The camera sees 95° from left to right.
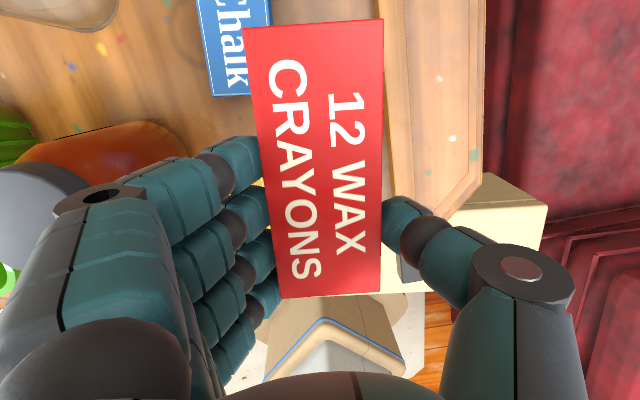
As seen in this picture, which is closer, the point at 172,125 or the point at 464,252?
the point at 464,252

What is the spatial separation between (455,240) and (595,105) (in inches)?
33.76

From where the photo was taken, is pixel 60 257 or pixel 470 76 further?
pixel 470 76

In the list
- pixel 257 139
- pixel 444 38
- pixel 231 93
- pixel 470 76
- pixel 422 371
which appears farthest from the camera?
pixel 422 371

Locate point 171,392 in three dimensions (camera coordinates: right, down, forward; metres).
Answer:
(-0.023, 0.030, 0.046)

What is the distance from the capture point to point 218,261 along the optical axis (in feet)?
0.413

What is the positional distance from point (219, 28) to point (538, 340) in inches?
11.53

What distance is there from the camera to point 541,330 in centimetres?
8.3

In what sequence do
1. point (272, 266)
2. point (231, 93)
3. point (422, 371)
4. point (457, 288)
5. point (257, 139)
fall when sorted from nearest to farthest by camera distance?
point (457, 288)
point (257, 139)
point (272, 266)
point (231, 93)
point (422, 371)

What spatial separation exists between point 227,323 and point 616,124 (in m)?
0.987

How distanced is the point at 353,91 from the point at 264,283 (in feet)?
0.386

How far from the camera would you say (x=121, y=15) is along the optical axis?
10.87 inches

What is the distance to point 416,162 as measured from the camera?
1.131 ft

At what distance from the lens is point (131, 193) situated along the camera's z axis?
3.62 inches

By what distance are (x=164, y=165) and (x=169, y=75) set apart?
23.6 cm

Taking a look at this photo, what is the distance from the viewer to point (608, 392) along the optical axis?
601 mm

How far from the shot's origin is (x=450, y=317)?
4.761ft

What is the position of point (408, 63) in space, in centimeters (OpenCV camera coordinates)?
(9.1, -14.1, 30.4)

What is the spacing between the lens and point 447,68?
308 millimetres

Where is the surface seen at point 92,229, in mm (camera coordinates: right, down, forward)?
(-54, 7, 71)

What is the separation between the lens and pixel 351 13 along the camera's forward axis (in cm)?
28.5

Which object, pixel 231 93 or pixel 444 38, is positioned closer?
pixel 231 93

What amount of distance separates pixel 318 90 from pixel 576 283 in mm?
805
